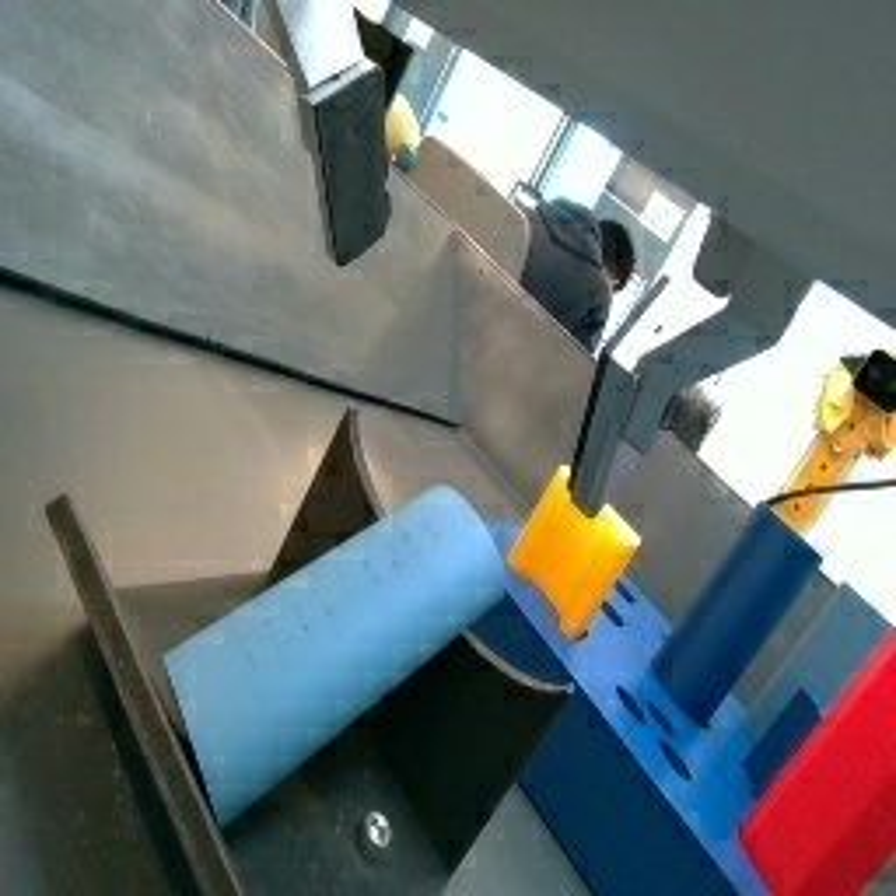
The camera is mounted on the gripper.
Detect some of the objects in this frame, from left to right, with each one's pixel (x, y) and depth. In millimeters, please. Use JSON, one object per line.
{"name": "light blue cylinder", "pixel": [274, 680], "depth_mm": 146}
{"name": "black cradle holder", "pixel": [393, 803], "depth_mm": 196}
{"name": "yellow plastic block", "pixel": [572, 558], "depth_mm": 297}
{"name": "blue block with holes", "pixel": [645, 799], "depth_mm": 235}
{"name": "dark blue cylinder", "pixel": [768, 568], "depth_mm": 302}
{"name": "dark blue cylinder", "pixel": [799, 719], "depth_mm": 301}
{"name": "red block", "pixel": [827, 820], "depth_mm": 226}

